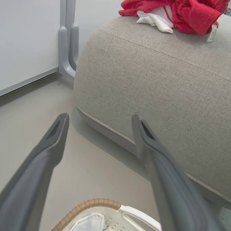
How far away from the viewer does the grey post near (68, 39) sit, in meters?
Approximately 0.609 meters.
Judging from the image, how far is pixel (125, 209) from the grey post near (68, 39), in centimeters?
Approximately 62.0 centimeters.
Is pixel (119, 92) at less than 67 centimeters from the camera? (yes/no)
Yes.
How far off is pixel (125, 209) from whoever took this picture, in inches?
Approximately 9.9 inches.
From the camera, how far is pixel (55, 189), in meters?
Approximately 0.379 meters.
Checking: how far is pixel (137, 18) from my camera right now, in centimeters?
Approximately 35.9 centimeters.
